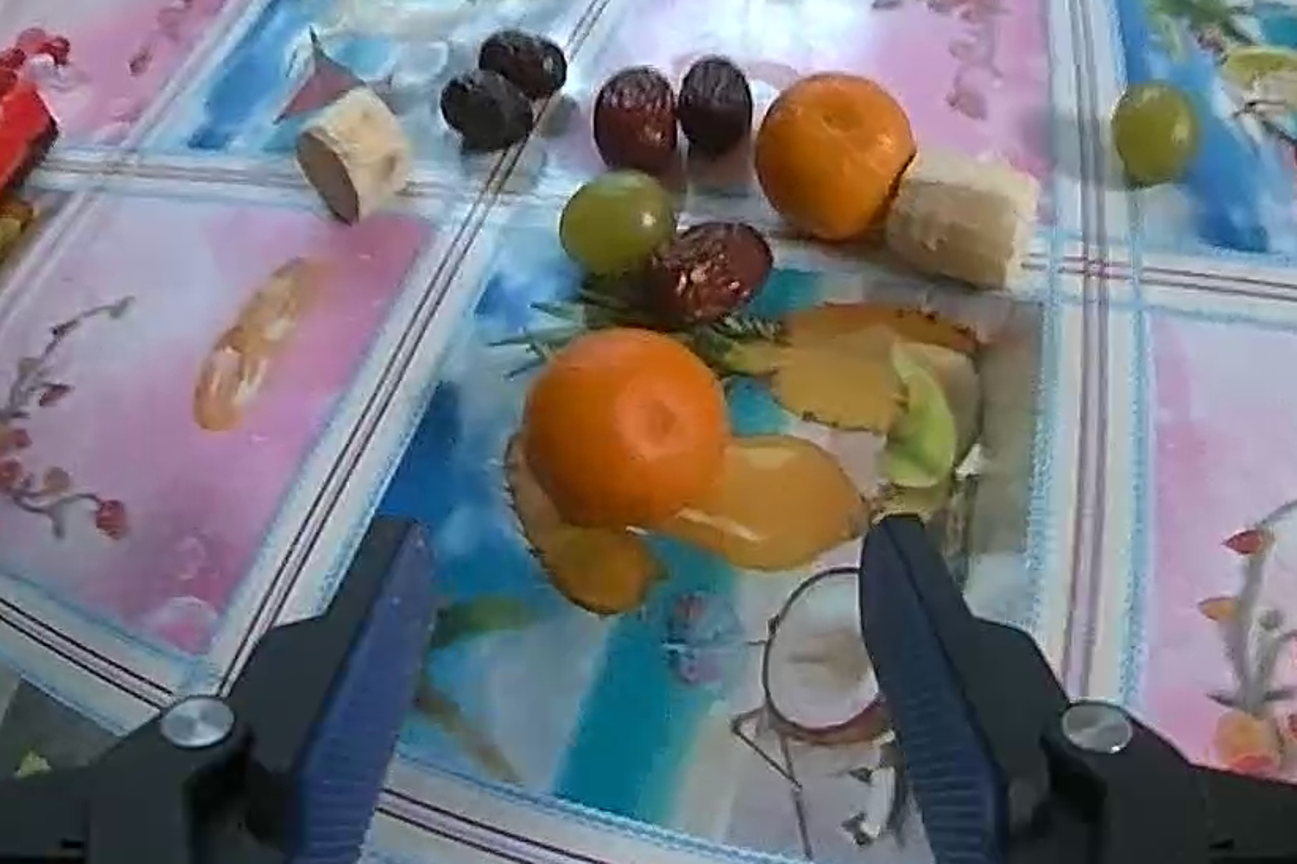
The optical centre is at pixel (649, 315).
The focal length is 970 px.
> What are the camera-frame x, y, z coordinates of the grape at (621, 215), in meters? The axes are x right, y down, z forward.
(-0.004, -0.018, 0.210)
